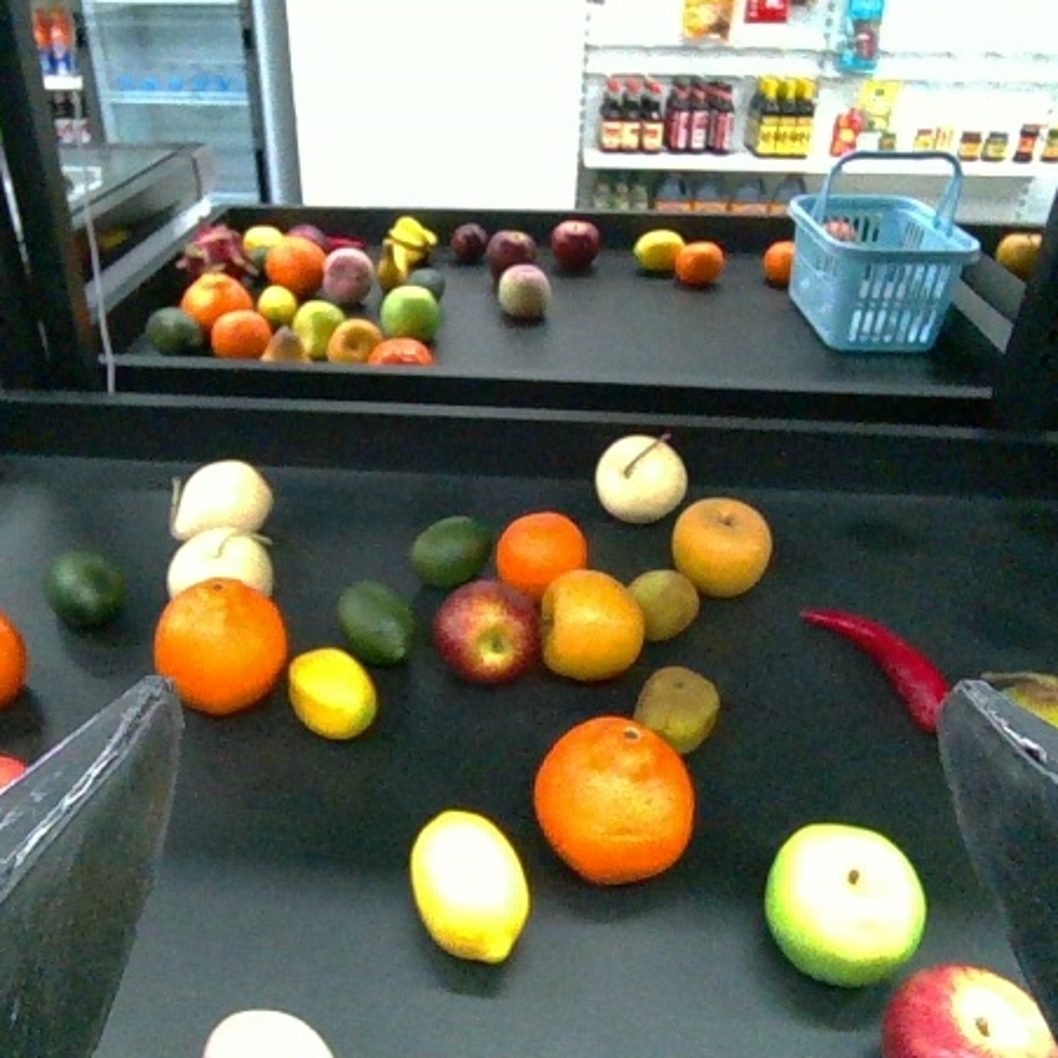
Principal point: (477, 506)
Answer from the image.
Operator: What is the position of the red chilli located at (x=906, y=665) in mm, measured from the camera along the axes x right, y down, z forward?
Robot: (335, 123, 725)
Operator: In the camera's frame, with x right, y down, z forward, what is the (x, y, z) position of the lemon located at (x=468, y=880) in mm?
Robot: (-5, 213, 530)
